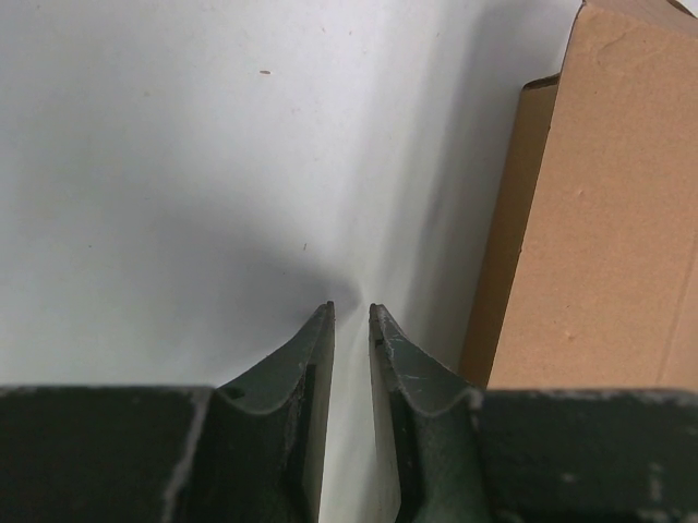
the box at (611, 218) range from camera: 136mm
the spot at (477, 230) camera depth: 185mm
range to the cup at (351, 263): not in the image
